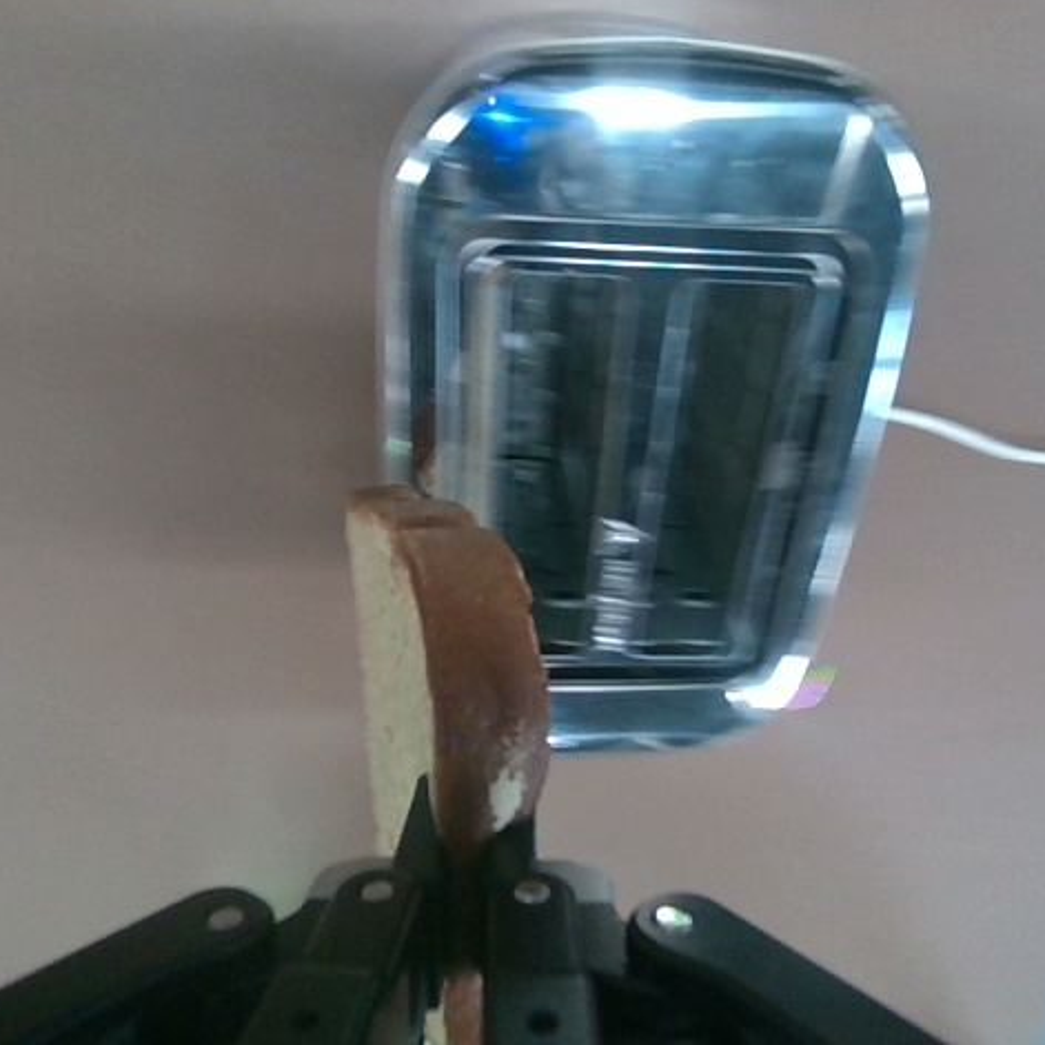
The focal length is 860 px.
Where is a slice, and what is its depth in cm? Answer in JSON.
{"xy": [453, 671], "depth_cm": 13.9}
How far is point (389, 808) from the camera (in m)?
0.191
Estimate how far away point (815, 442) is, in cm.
27.6
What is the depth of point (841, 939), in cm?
72.9
